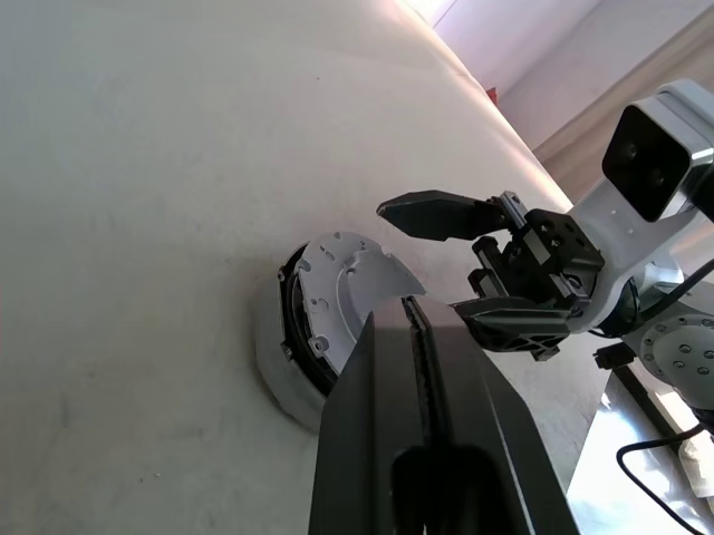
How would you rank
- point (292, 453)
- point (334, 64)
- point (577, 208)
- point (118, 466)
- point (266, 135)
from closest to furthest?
1. point (118, 466)
2. point (292, 453)
3. point (577, 208)
4. point (266, 135)
5. point (334, 64)

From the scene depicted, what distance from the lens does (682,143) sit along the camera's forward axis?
164 millimetres

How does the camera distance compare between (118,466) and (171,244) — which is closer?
(118,466)

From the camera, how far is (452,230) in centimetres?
24.4

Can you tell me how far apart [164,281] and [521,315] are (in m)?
0.15

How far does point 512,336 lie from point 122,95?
23.1cm

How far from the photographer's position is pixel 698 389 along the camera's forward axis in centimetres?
26.3

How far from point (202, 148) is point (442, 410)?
22.7cm

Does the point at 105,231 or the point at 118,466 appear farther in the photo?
the point at 105,231

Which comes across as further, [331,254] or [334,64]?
[334,64]

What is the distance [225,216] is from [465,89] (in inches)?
22.37

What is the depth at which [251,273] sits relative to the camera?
0.715 feet

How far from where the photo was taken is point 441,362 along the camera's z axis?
68mm

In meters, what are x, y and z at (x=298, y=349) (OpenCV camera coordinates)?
(-0.023, 0.031, 0.166)

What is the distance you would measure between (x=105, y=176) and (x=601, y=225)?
0.24 meters

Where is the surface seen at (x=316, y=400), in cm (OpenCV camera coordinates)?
(-1.7, 5.1, 16.9)

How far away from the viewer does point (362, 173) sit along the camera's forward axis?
0.34m

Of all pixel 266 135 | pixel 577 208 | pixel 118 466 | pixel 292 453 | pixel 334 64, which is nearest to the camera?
pixel 118 466

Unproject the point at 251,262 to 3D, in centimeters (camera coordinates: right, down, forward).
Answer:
(-5.5, -0.3, 22.2)

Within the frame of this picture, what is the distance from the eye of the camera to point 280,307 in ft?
0.59

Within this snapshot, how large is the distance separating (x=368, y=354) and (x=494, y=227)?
0.19m

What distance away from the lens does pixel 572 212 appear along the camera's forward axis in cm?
23.3

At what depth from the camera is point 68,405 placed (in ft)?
0.47
